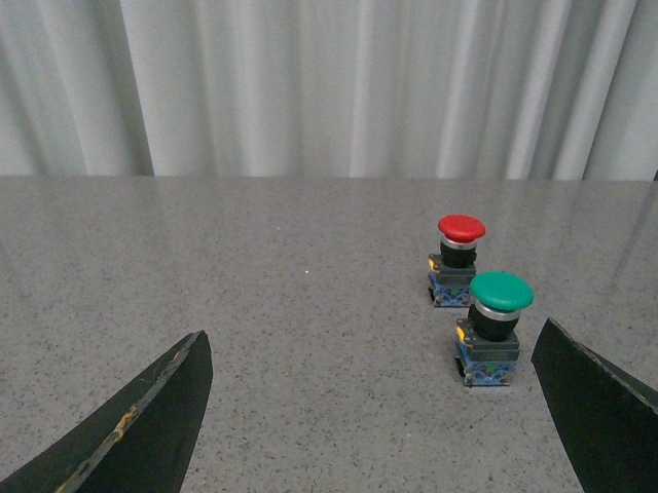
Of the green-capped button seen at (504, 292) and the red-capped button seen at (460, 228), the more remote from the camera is the red-capped button.
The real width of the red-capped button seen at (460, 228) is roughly 1.4 in.
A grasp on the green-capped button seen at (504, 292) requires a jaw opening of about 1.5 in.
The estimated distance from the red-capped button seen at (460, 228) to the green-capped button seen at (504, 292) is 3.6 in.
